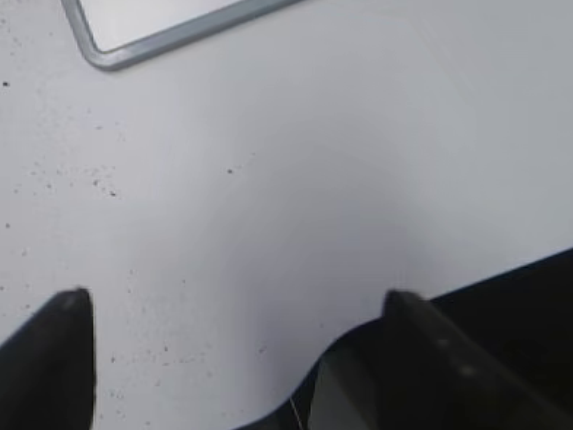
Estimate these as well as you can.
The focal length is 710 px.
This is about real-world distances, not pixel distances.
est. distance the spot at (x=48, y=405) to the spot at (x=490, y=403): 5.4 cm
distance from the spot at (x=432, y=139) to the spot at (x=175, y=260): 12.9 cm
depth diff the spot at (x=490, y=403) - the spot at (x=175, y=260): -24.1 cm
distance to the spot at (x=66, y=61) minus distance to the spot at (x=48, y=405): 22.6 cm
